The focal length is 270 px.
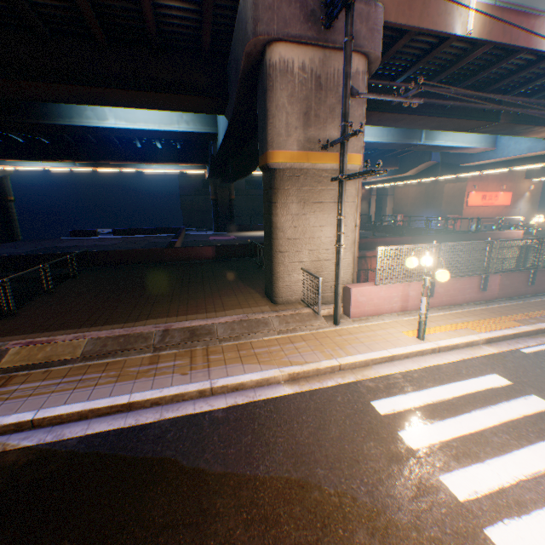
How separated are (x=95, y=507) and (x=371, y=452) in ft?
12.5

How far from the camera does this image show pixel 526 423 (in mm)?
4641

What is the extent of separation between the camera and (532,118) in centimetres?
1570

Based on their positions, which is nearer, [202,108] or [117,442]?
[117,442]

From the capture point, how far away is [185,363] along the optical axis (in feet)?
20.4

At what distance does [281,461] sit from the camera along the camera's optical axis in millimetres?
4004

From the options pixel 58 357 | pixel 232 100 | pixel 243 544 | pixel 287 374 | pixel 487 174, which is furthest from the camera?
pixel 487 174

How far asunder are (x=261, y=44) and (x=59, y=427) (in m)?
10.1

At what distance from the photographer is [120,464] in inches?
158

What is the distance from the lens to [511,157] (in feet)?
70.2

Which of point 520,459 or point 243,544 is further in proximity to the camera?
point 520,459

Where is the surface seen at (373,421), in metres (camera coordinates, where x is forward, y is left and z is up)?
(4.74, -1.76, -2.59)

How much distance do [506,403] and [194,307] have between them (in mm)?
8234

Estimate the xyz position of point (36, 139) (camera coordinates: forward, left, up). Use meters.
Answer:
(22.89, 19.85, 11.19)

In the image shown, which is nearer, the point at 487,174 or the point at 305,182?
the point at 305,182

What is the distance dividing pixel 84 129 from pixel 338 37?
14.3m

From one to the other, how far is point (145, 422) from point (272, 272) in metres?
5.66

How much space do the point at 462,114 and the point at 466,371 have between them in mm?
14615

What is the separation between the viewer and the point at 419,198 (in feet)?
125

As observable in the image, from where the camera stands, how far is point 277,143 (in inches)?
322

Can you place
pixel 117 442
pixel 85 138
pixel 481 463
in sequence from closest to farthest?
pixel 481 463 → pixel 117 442 → pixel 85 138

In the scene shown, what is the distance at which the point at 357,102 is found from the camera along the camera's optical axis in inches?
336

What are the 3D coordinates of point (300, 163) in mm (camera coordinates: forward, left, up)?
(8461, -859, 3398)
